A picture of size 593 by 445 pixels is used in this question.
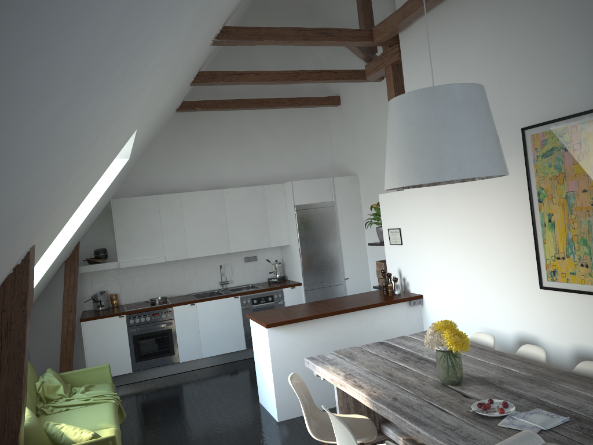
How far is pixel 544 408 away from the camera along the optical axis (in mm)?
2515

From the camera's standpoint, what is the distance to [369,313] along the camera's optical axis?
5079 mm

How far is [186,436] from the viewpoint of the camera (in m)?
4.65

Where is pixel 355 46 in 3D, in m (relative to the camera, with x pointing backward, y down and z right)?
(-5.16, -1.77, 0.59)

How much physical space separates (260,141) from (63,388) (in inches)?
179

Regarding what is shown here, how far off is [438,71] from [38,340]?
592 centimetres

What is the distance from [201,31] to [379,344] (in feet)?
8.60

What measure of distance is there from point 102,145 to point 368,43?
3449 millimetres

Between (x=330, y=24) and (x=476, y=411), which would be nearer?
(x=476, y=411)

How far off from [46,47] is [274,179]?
709 centimetres

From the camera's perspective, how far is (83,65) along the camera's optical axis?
1.18 m

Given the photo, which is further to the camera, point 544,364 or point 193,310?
point 193,310

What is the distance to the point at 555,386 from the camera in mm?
2781

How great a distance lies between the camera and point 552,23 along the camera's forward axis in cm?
343

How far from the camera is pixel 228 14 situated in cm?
430

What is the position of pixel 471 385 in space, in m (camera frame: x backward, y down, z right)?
(-2.94, 0.93, 1.00)

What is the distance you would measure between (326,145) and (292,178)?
81cm

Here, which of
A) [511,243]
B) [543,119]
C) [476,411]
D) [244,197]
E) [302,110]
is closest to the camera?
[476,411]

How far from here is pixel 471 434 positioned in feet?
7.64

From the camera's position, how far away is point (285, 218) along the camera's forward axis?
752cm

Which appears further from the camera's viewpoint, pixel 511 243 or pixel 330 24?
pixel 330 24

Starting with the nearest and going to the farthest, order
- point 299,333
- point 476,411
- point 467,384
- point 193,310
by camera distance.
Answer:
point 476,411
point 467,384
point 299,333
point 193,310

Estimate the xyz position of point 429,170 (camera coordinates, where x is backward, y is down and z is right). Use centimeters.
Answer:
(-268, -27, 69)
